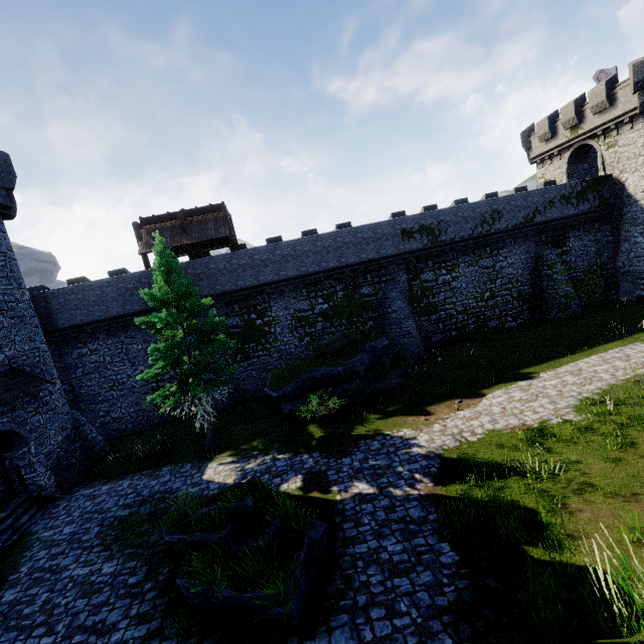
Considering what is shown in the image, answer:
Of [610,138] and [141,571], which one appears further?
[610,138]

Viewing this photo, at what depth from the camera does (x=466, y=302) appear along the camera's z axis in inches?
1013

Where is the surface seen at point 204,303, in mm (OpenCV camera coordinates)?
(-5973, -948, 16406)

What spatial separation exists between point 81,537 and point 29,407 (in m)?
7.35

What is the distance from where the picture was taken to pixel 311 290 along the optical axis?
23.5m

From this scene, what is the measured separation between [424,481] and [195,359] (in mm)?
11419

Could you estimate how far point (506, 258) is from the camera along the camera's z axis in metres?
25.9

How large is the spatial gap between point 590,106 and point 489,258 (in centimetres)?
1436

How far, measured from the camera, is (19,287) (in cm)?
1648

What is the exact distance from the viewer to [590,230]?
1054 inches

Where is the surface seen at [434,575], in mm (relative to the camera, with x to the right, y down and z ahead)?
(2515, 5673, 7219)

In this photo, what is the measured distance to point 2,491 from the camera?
14.8 meters

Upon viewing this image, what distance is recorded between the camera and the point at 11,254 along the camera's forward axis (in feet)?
54.1

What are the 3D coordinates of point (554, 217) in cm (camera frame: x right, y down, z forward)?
(1848, -826, 2555)

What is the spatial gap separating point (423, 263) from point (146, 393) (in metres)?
22.4

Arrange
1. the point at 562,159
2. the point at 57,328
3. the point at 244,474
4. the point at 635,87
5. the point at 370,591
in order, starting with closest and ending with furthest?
the point at 370,591 → the point at 244,474 → the point at 57,328 → the point at 635,87 → the point at 562,159

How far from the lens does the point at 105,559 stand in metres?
10.4

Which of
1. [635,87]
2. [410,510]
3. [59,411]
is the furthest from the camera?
[635,87]

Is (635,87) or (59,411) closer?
(59,411)

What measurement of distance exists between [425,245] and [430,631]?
2231cm

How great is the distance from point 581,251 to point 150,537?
34.4 m

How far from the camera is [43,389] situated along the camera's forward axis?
1644 cm

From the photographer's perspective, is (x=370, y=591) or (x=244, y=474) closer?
(x=370, y=591)
